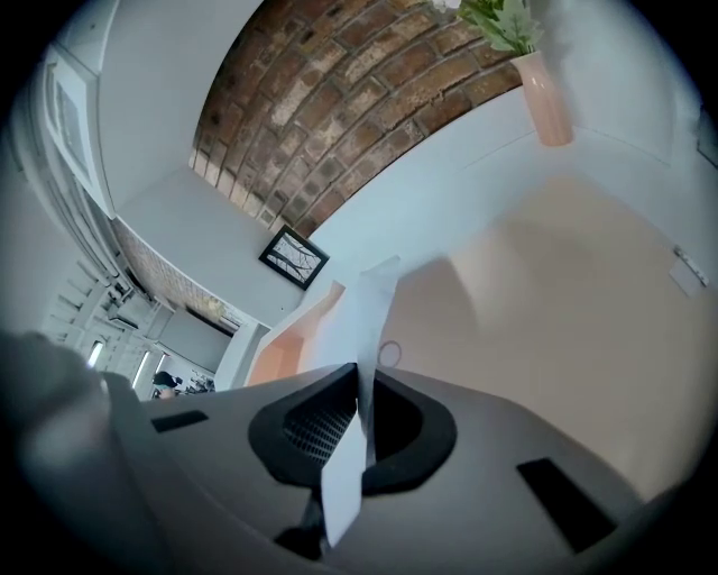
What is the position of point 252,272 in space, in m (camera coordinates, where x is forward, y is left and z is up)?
(0.378, 0.263, 0.025)

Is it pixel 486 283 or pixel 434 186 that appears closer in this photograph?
pixel 486 283

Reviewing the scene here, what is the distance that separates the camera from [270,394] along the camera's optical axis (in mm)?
62

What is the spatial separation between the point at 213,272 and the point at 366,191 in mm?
376

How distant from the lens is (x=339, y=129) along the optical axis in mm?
293

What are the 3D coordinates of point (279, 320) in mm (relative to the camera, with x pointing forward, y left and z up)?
(389, 196, -93)

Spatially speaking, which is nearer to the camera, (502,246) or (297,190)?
(502,246)

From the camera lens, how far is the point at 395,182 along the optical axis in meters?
0.301

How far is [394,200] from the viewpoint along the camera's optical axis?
12.92 inches

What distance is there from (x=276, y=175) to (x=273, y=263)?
0.794 feet

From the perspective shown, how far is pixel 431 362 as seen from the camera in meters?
0.125

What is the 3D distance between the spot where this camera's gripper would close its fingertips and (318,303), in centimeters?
10.6

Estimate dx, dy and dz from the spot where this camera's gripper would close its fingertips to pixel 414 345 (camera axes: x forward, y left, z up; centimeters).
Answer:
(3.8, -5.7, -0.4)

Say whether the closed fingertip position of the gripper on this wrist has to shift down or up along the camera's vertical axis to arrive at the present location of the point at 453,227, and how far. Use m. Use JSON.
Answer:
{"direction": "up", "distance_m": 0.123}

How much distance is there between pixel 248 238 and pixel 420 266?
1.409 feet

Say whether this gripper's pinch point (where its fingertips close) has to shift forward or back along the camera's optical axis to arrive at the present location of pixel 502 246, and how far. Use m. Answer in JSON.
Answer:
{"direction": "forward", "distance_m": 0.025}

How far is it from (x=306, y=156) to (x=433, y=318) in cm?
44.0

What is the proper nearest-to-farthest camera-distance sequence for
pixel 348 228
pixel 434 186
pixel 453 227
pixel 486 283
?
pixel 486 283, pixel 453 227, pixel 434 186, pixel 348 228

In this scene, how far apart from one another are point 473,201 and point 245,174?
0.565 m

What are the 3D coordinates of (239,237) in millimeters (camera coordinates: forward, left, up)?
(377, 309, 116)

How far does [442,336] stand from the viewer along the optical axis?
13.1 cm

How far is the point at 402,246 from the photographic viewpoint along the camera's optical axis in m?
0.251

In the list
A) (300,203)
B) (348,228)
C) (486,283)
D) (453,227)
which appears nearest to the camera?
(486,283)

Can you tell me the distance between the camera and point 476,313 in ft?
0.394

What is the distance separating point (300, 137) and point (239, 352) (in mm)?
1066

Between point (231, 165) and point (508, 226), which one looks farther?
point (231, 165)

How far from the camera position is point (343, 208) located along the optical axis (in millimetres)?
366
